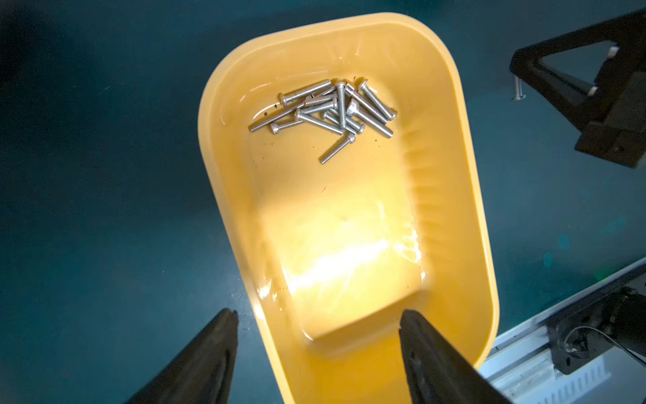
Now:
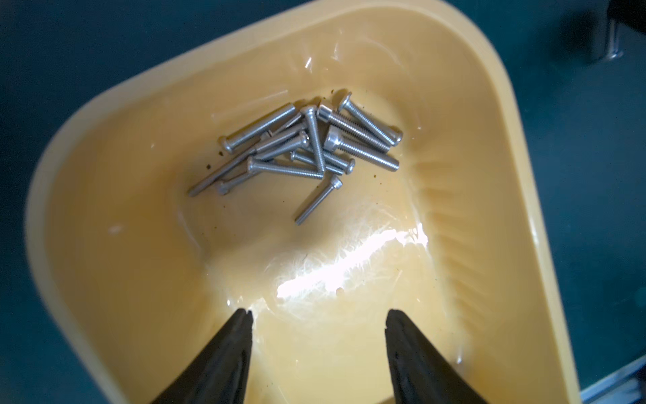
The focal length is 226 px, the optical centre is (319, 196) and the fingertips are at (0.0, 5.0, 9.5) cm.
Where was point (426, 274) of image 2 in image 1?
[405, 217]
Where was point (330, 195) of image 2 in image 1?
[346, 146]
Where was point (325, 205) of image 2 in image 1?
[341, 154]
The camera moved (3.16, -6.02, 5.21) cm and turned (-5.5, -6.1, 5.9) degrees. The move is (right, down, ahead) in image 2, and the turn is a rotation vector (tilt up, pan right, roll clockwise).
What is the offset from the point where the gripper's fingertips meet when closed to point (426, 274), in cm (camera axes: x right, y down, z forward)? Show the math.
Same point in image 1: (405, 217)
Lens distortion: small
With the camera's turn undone = (405, 217) rotated by (5.5, 6.1, -5.9) degrees = (434, 185)
Parallax in y = 185 - 274 = -89 px
Pixels from centre = 185 - 196 = -11 px
Depth = (focal length * move down - pixels from centre * move ahead) / parallax = (226 * (-6.02) - (-11) * 5.21) / (-89) = (-1360.52 - (-57.31)) / (-89) = -1303.21 / (-89) = 14.6 cm
Right of the camera ~ 6.9 cm
Down from the camera ~ 4.7 cm
From the fingertips = (right, down, depth) - fingertips = (6.9, 4.7, 14.6) - (0.0, 5.0, 9.5) = (6.9, -0.3, 5.1) cm
Between the fingers? no
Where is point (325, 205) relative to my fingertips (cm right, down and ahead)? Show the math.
Same point in image 1: (341, 154)
Lens distortion: small
With the camera's turn undone = (341, 154) rotated by (5.5, 6.1, -5.9) degrees = (361, 127)
Parallax in y = 127 - 205 = -78 px
Pixels from centre = 127 - 196 = -69 px
Depth = (focal length * move down - pixels from centre * move ahead) / parallax = (226 * (-6.02) - (-69) * 5.21) / (-78) = (-1360.52 - (-359.49)) / (-78) = -1001.03 / (-78) = 12.8 cm
Right of the camera = (x - centre x) * depth / focal length = (325 - 319) * 12.8 / 226 = 0.3 cm
Down from the camera = (y - centre y) * depth / focal length = (205 - 196) * 12.8 / 226 = 0.5 cm
From the fingertips = (right, down, depth) - fingertips = (0.3, 0.5, 12.8) - (0.0, 5.0, 9.5) = (0.3, -4.5, 3.3) cm
Between the fingers? no
